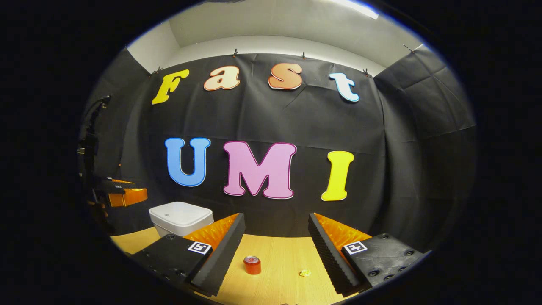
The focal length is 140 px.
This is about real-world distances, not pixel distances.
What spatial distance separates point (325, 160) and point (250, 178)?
0.399 meters

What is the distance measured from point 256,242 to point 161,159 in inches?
30.93

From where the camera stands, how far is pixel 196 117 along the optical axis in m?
0.650

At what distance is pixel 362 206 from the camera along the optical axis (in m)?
0.660

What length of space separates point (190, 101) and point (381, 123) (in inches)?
50.51

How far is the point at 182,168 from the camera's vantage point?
2.099 ft

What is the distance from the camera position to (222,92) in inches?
26.28

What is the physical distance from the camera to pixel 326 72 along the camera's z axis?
735 mm

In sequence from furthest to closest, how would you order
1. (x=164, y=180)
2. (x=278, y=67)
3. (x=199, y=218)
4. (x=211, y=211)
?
(x=278, y=67)
(x=164, y=180)
(x=211, y=211)
(x=199, y=218)

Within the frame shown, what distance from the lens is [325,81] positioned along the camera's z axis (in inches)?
28.24

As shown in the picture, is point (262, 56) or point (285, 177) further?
point (262, 56)

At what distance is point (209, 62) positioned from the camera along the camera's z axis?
2.140ft

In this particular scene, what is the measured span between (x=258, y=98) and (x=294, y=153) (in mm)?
395

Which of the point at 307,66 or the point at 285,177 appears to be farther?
the point at 307,66

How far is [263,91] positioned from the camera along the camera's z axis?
0.686 metres

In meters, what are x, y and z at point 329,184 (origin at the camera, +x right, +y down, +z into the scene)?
(0.302, 0.169, 0.665)

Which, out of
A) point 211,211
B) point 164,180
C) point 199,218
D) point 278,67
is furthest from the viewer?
point 278,67

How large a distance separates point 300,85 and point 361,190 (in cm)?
81.1

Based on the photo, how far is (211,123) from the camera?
65.5 cm

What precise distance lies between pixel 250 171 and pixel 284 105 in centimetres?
43.3

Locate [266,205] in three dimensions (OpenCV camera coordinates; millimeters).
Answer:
(-32, 292, 662)

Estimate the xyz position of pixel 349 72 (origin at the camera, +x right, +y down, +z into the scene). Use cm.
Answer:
(63.1, -77.4, 76.1)

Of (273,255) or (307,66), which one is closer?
(273,255)
